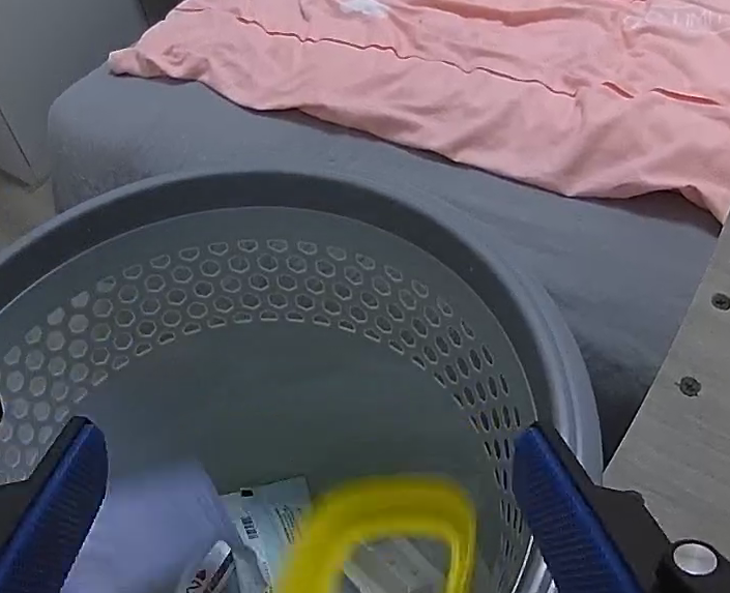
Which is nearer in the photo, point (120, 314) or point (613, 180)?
point (120, 314)

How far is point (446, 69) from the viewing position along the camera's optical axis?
55.1cm

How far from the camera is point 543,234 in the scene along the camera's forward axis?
44.2cm

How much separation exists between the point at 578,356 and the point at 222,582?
0.28 m

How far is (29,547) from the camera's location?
8.1 centimetres

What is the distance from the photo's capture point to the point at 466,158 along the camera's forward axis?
0.50m

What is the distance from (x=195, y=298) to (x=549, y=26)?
0.47 m

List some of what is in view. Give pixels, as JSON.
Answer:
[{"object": "yellow ring", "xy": [373, 567]}]

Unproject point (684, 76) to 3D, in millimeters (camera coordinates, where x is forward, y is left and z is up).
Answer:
(475, -279, 184)

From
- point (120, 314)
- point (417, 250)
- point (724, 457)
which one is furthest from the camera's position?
point (120, 314)

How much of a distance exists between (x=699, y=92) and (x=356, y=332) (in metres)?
0.36

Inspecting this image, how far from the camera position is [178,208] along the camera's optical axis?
27.8cm

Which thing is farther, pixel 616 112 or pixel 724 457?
pixel 616 112

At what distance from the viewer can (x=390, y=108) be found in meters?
0.54

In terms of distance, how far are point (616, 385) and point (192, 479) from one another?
27.2 centimetres

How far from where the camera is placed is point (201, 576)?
362 mm

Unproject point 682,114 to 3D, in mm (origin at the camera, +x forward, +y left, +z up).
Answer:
(430, -246, 135)

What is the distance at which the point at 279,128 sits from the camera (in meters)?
0.59
